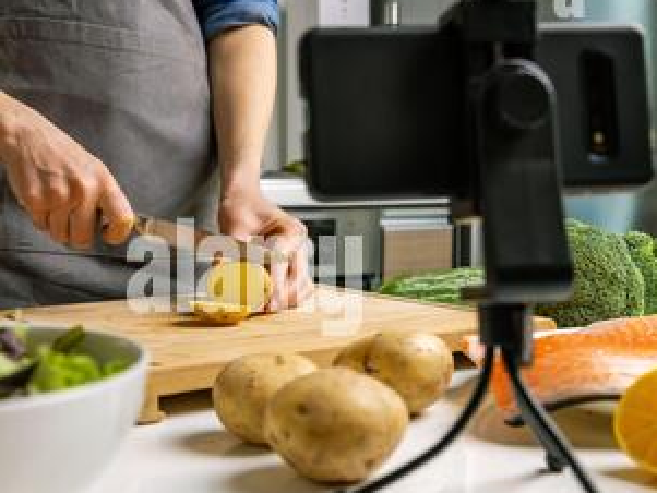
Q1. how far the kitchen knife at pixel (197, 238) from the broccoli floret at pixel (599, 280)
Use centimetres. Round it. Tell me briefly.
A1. They're about 33 cm apart.

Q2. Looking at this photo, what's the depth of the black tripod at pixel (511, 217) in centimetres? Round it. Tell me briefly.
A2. Its depth is about 69 cm.

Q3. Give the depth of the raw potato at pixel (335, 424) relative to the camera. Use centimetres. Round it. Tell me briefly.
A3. 74 cm.

